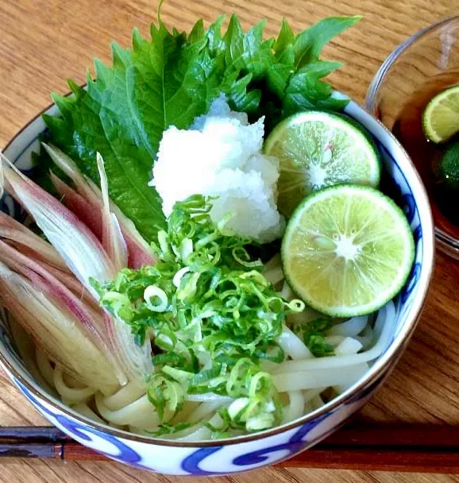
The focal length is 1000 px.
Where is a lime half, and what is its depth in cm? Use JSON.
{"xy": [348, 251], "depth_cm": 31.3}
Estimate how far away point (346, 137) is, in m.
0.318
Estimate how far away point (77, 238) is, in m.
0.320
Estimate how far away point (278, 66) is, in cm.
32.9
